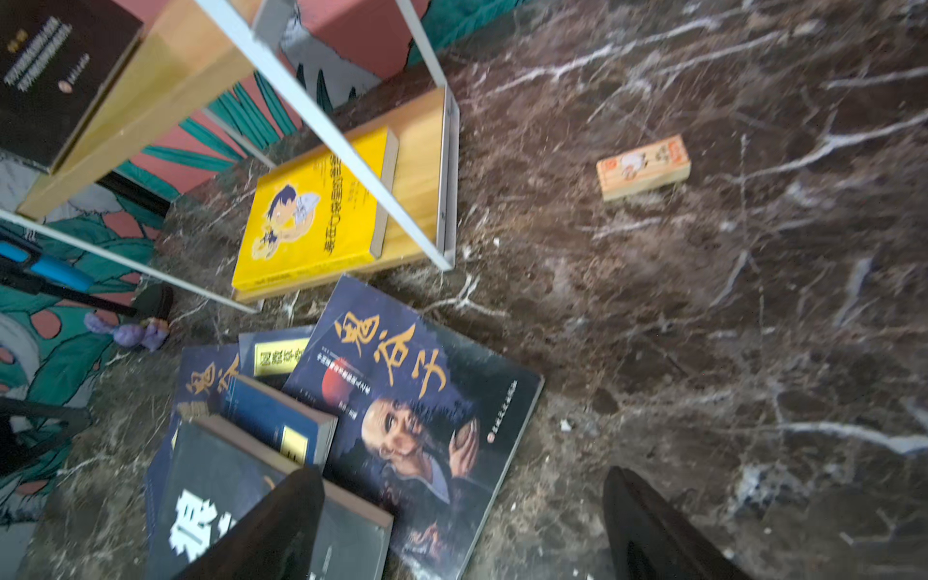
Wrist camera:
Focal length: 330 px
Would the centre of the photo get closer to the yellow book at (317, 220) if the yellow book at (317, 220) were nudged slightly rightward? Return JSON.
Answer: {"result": "yes"}
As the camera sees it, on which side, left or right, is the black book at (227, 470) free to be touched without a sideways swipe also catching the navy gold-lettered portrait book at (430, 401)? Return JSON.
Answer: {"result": "left"}
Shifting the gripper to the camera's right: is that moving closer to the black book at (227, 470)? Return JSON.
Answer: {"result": "no"}
